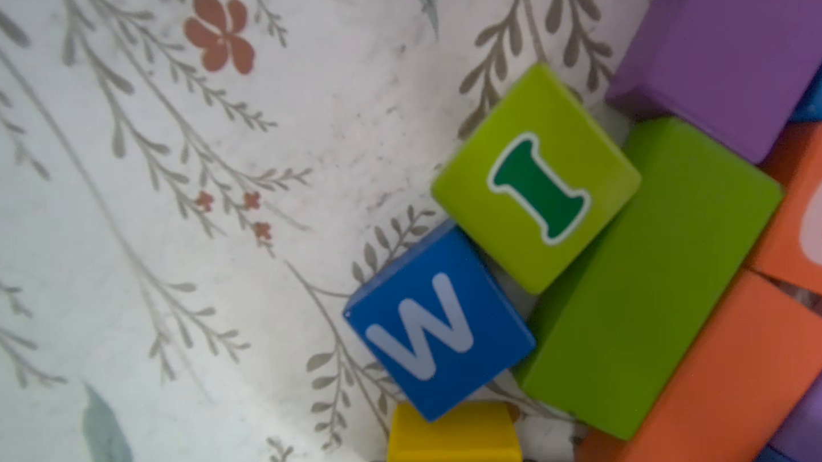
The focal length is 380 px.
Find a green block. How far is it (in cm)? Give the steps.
Pixel: (539, 178)
Opposite edges: (476, 242), (593, 120)
Span in the image = √((593 - 476)² + (242 - 120)²) = 169 px
Real span ≈ 2.8 cm
Depth = focal length · real span / span in the image = 380 · 2.8 / 169 = 6.3 cm
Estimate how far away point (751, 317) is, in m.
0.08
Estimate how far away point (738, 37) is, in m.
0.07
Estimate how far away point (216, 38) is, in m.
0.08
